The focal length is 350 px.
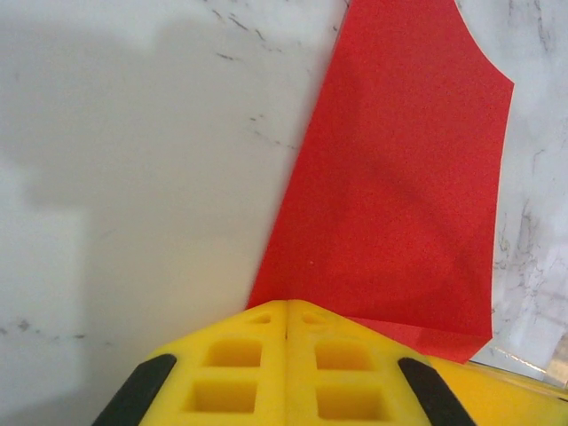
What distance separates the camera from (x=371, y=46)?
0.302ft

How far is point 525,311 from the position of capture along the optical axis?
0.742ft

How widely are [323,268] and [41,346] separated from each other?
0.219ft

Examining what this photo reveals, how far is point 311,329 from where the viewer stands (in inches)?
2.91

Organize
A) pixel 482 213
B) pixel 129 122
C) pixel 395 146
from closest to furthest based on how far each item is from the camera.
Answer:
1. pixel 129 122
2. pixel 395 146
3. pixel 482 213

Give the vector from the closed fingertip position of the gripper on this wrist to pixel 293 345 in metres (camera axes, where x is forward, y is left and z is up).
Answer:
(-0.027, -0.001, 0.003)

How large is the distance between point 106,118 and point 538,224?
0.773ft

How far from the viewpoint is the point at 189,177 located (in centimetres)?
7.0

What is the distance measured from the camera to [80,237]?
6.0 cm

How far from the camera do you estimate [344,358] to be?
0.236 feet

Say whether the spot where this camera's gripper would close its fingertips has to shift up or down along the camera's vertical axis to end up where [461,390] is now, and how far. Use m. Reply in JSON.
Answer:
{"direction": "down", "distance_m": 0.019}

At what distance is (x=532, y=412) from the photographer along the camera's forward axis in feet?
0.28

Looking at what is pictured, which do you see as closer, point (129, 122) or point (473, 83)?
point (129, 122)

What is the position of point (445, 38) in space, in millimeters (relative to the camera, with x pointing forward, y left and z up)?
(111, -52, 56)

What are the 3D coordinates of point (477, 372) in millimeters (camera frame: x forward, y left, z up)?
(102, -58, -48)

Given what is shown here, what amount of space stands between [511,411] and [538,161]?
0.484ft

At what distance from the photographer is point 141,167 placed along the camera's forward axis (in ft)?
0.21

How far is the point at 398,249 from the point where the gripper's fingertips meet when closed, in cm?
4.9

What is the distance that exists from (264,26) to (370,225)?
0.06 metres

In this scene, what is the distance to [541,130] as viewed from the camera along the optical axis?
7.02 inches

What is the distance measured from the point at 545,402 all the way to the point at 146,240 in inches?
4.08

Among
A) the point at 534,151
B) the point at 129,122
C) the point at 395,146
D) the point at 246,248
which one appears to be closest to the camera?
the point at 129,122

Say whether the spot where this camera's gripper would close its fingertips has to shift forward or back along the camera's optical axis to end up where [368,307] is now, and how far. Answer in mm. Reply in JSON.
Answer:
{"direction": "forward", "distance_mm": 21}

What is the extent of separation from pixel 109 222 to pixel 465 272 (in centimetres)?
15.0

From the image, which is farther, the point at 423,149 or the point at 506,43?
the point at 506,43

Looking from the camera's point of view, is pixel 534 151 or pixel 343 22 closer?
pixel 343 22

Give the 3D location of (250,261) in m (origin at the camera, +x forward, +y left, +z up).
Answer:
(0.084, 0.008, -0.012)
